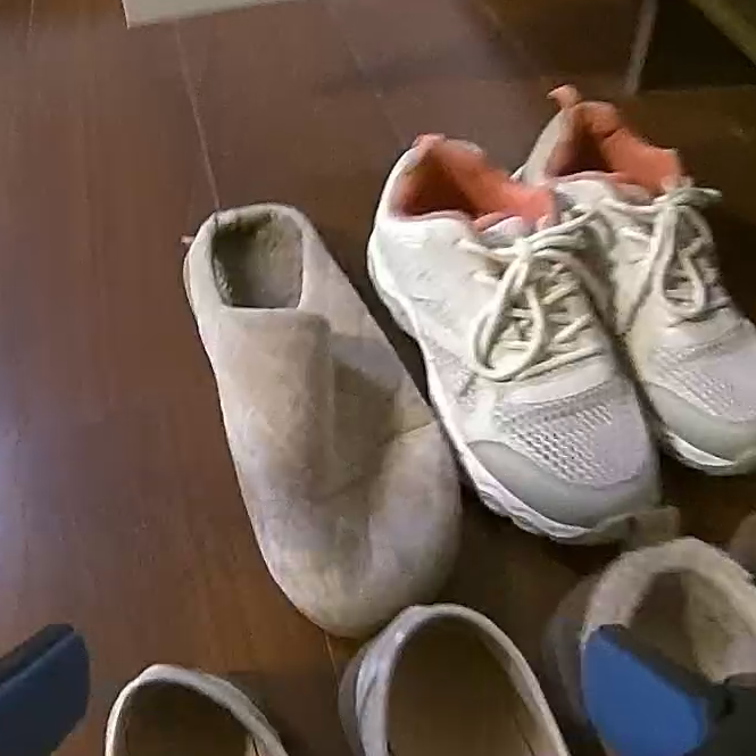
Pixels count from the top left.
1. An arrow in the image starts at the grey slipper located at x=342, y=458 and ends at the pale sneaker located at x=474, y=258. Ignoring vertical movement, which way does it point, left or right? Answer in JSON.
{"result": "right"}
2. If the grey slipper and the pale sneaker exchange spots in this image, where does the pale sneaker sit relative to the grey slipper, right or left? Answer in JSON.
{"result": "left"}
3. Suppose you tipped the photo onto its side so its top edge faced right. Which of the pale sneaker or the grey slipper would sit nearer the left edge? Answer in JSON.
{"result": "the grey slipper"}
